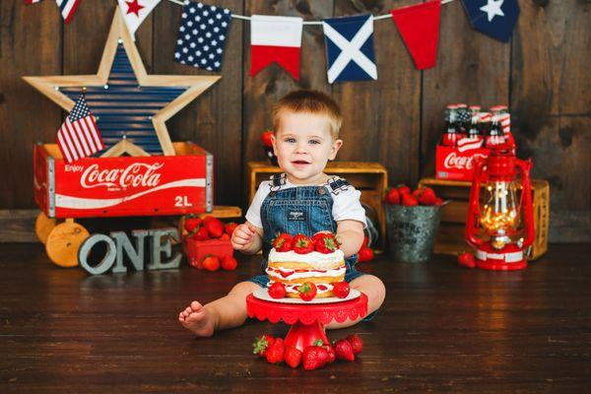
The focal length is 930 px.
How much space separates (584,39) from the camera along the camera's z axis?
4.02 metres

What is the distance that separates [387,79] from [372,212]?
60cm

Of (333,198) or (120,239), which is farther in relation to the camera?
(120,239)

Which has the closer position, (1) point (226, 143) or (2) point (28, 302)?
(2) point (28, 302)

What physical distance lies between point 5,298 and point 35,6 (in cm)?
145

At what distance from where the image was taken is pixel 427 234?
360 centimetres

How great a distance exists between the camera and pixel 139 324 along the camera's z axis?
8.42 feet

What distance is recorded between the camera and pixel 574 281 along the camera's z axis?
3.26 metres

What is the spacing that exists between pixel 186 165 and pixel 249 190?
1.21ft

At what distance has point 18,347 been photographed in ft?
7.61

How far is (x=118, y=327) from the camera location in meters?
2.53

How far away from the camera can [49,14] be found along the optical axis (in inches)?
150

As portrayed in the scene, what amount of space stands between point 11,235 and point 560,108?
2417 millimetres

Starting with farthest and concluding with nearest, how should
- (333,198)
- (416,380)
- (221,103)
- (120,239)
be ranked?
(221,103) → (120,239) → (333,198) → (416,380)

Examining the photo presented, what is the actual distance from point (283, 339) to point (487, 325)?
60 cm

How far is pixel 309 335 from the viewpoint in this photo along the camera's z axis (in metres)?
2.23

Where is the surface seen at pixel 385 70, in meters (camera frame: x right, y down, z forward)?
(0.39, -0.54, 3.99)

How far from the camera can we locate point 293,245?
215 centimetres

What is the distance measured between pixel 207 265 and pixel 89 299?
0.60m

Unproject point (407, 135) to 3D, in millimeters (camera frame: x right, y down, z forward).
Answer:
(487, -268, 4043)

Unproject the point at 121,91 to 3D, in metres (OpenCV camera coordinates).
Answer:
(-0.69, -0.42, 3.71)

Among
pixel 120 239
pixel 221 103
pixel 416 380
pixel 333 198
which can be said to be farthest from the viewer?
pixel 221 103
